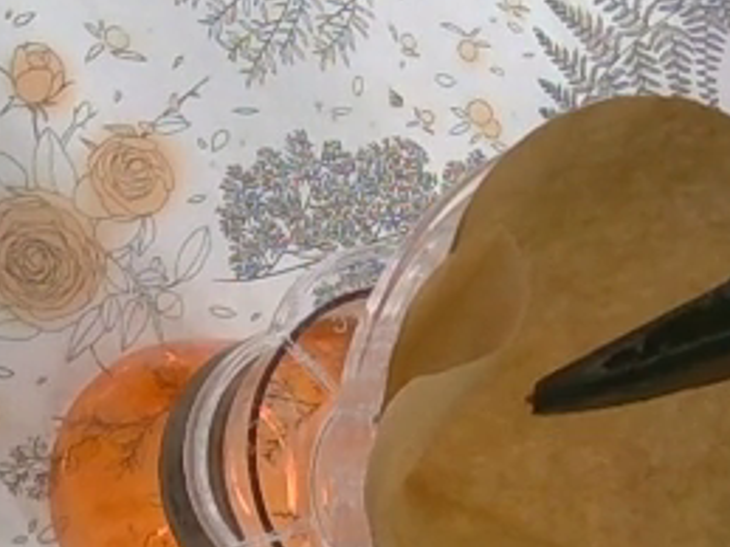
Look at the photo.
Distance of point column 66, row 444 relative to point column 697, row 221 in m? Digits only.
0.214
Estimate depth: point column 379, row 494. (Unit: m) Digits only.
0.138
I want to know how far point column 1, row 117 is from the camera. (Unit: m) Digits only.
0.338
